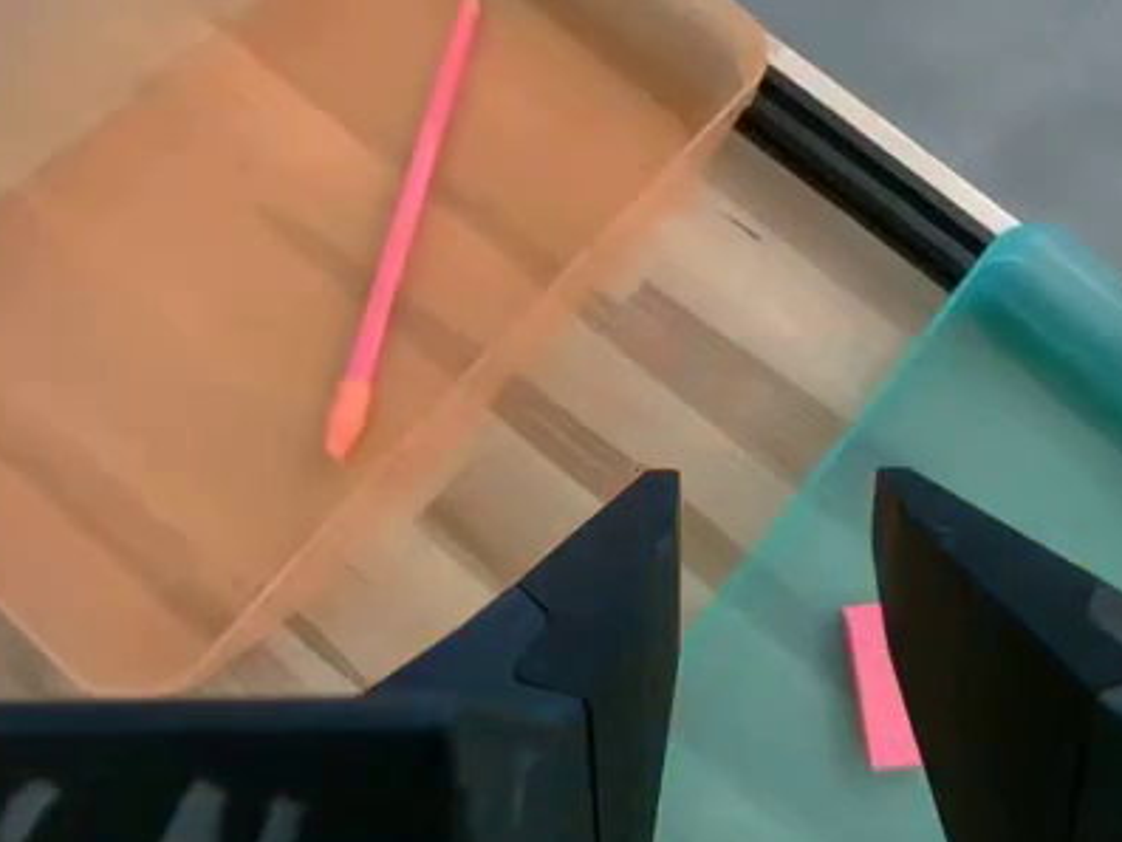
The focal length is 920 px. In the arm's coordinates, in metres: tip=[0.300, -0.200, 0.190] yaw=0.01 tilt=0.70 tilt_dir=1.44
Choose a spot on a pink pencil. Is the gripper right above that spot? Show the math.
Pink pencil: at (349, 419)
Spot straight below the gripper: (661, 606)
Error right in the image ≈ -0.102 m
Error up in the image ≈ 0.058 m
Image right, in the arm's axes = (cos(yaw), sin(yaw)) = (cos(0.01), sin(0.01)) = (1.000, 0.010)
Image up, in the arm's axes = (-sin(yaw), cos(yaw)) = (-0.010, 1.000)
Move = error right * image right + error up * image up = -0.102 * (1.000, 0.010) + 0.058 * (-0.010, 1.000) = (-0.103, 0.057) m
Target = tip + move = (0.300, -0.200) + (-0.103, 0.057) = (0.197, -0.143) m
Distance to move = sqrt((-0.103)^2 + 0.057^2) = 0.118 m
Lined up (within 0.02 m)? 0.118 >= 0.02, so no
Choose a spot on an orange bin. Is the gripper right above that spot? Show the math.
Orange bin: at (97, 153)
Spot straight below the gripper: (661, 606)
Error right in the image ≈ -0.198 m
Error up in the image ≈ 0.148 m
Image right, in the arm's axes = (cos(yaw), sin(yaw)) = (cos(0.01), sin(0.01)) = (1.000, 0.010)
Image up, in the arm's axes = (-sin(yaw), cos(yaw)) = (-0.010, 1.000)
Move = error right * image right + error up * image up = -0.198 * (1.000, 0.010) + 0.148 * (-0.010, 1.000) = (-0.199, 0.146) m
Target = tip + move = (0.300, -0.200) + (-0.199, 0.146) = (0.101, -0.054) m
Distance to move = sqrt((-0.199)^2 + 0.146^2) = 0.247 m
Lined up (within 0.02 m)? 0.247 >= 0.02, so no
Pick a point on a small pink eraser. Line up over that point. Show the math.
Small pink eraser: at (894, 755)
Spot straight below the gripper: (661, 606)
Error right in the image ≈ 0.074 m
Error up in the image ≈ -0.045 m
Image right, in the arm's axes = (cos(yaw), sin(yaw)) = (cos(0.01), sin(0.01)) = (1.000, 0.010)
Image up, in the arm's axes = (-sin(yaw), cos(yaw)) = (-0.010, 1.000)
Move = error right * image right + error up * image up = 0.074 * (1.000, 0.010) + (-0.045) * (-0.010, 1.000) = (0.074, -0.044) m
Target = tip + move = (0.300, -0.200) + (0.074, -0.044) = (0.374, -0.244) m
Distance to move = sqrt(0.074^2 + (-0.044)^2) = 0.086 m
Already lined up (within 0.02 m)? 0.086 >= 0.02, so no
